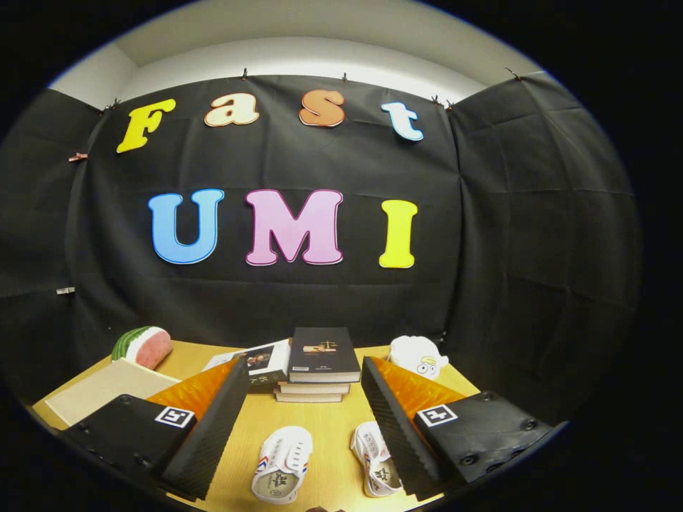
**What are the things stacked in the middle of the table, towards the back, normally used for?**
They are books, which are normally used for reading.

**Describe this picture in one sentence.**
A fisheye view from a two-fingered gripper shows a wooden table with a pair of white shoes, some books, a watermelon-slice toy and a white plush toy, in front of a black curtain with colourful letters on it.

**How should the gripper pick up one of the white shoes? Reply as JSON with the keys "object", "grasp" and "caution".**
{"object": "white shoe", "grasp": "close the fingers gently across the sides of the shoe near the heel", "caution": "avoid squeezing hard, as the upper is soft and can crumple"}

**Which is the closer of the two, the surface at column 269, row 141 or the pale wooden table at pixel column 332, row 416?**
the pale wooden table at pixel column 332, row 416

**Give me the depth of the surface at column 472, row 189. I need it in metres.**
approximately 0.963 m

